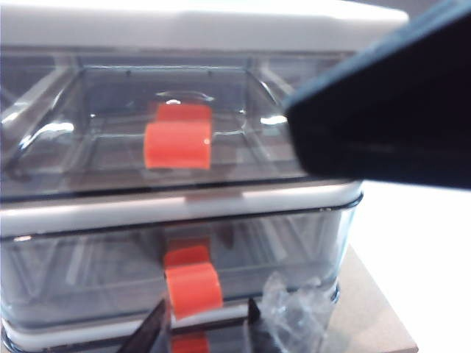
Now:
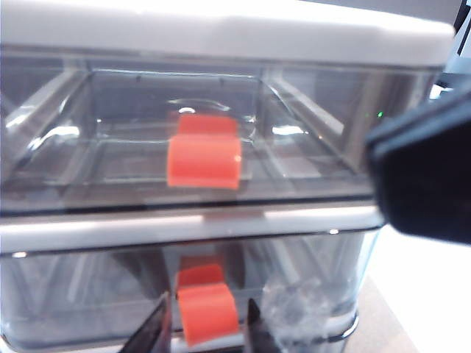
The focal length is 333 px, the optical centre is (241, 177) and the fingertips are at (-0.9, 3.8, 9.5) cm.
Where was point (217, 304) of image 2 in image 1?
[202, 282]
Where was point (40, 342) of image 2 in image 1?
[41, 321]
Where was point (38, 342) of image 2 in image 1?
[39, 321]
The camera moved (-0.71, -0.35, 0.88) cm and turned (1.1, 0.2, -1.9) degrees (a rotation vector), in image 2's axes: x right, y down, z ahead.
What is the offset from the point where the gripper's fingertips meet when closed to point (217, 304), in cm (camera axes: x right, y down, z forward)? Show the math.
Match in image 1: (202, 282)
Lens distortion: small
Without the rotation = (202, 282) rotated by (-1.1, -0.2, 1.9) degrees = (197, 288)
Parallax in x = 197 − 217 = -20 px
Pixels from centre = 197 − 241 = -44 px
Depth = (focal length × move right − pixels from centre × move ahead) ÷ parallax = (333 × (-0.71) − (-44) × 0.88) ÷ (-20) = (-236.43 − (-38.72)) ÷ (-20) = -197.71 ÷ (-20) = 9.9 cm
Right of the camera = (x − centre x) × depth ÷ focal length = (217 − 241) × 9.9 ÷ 333 = -0.7 cm
Down from the camera = (y − centre y) × depth ÷ focal length = (304 − 177) × 9.9 ÷ 333 = 3.8 cm
From the fingertips = (right, down, depth) − fingertips = (-0.7, 3.8, 9.9) − (-0.9, 3.8, 9.5) = (0.2, 0.0, 0.4) cm
Between the fingers? yes
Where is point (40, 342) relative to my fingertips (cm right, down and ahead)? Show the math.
Match in image 1: (41, 321)
Lens distortion: small
Without the rotation = (41, 321) rotated by (-1.1, -0.2, 1.9) degrees = (33, 322)
Parallax in y = 322 − 342 = -20 px
Pixels from centre = 322 − 177 = 145 px
Depth = (focal length × move down − pixels from centre × move ahead) ÷ parallax = (333 × (-0.35) − 145 × 0.88) ÷ (-20) = (-116.55 − 127.6) ÷ (-20) = -244.15 ÷ (-20) = 12.2 cm
Right of the camera = (x − centre x) × depth ÷ focal length = (40 − 241) × 12.2 ÷ 333 = -7.4 cm
Down from the camera = (y − centre y) × depth ÷ focal length = (342 − 177) × 12.2 ÷ 333 = 6.0 cm
From the fingertips = (right, down, depth) − fingertips = (-7.4, 6.0, 12.2) − (-0.9, 3.8, 9.5) = (-6.5, 2.2, 2.7) cm
Between the fingers? no
